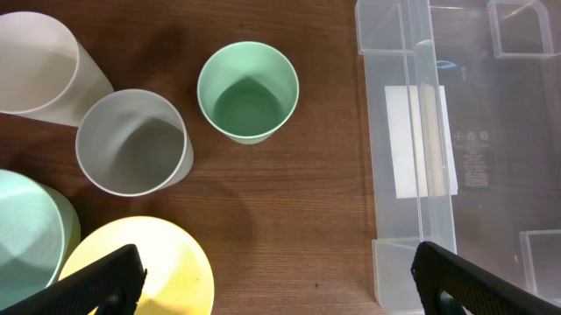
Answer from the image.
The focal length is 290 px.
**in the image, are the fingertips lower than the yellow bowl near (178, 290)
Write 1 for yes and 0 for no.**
0.

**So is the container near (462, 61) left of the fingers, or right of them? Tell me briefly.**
Looks like right.

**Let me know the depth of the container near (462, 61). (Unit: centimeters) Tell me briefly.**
About 33 cm from the camera.

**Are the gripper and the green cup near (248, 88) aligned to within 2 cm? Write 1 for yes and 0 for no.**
0

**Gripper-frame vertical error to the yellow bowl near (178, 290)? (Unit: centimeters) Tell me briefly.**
You'd move 16 cm down.

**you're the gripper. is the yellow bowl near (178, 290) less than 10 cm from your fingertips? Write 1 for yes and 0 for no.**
0

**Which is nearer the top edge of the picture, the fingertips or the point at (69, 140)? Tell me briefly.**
The point at (69, 140) is nearer the top of the picture than the fingertips.

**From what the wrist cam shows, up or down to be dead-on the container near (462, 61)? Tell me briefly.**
The gripper should go up.

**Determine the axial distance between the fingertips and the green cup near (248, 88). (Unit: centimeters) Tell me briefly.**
The green cup near (248, 88) is 22 cm ahead.

